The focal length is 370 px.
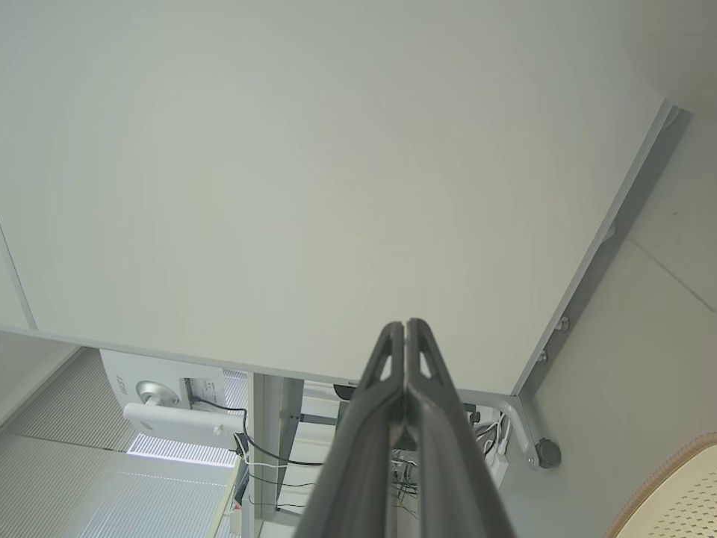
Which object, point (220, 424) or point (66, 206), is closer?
point (66, 206)

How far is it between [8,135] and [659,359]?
3.719 feet

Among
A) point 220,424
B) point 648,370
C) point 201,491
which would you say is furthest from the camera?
point 201,491

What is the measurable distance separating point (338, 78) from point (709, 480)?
684mm

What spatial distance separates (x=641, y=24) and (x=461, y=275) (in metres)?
0.50

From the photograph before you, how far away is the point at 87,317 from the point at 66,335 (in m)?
0.08

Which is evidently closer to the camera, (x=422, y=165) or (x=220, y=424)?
(x=422, y=165)

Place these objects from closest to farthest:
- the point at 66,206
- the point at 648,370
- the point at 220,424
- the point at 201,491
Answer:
the point at 648,370 → the point at 66,206 → the point at 220,424 → the point at 201,491

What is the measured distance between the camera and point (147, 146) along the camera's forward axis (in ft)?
2.10

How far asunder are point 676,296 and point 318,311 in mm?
646

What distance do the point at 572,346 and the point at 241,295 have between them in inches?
29.02

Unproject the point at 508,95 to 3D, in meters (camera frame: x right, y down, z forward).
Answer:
(0.239, -0.277, 0.556)

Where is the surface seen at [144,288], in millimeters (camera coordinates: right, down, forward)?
(-427, 40, 781)

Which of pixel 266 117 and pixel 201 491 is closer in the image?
pixel 266 117

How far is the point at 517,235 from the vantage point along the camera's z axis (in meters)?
0.67

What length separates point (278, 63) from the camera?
0.57 meters

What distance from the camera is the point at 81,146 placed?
2.108 ft

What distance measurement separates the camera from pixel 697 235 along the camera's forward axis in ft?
1.64

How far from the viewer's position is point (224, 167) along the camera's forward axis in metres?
0.65

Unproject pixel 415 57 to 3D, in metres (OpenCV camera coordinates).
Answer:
(0.086, -0.322, 0.545)

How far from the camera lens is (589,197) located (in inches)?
24.44

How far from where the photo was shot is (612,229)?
2.128 ft

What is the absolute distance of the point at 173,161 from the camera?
64.8cm
